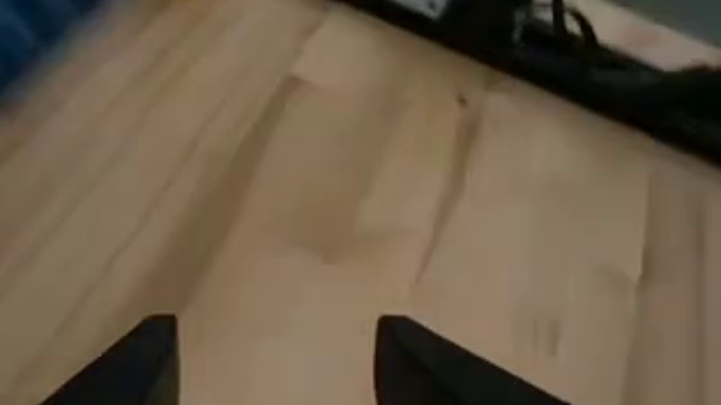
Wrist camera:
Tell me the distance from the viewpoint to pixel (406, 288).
46.6 centimetres
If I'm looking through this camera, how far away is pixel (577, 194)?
57.8 centimetres
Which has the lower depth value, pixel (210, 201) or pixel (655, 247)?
pixel (210, 201)
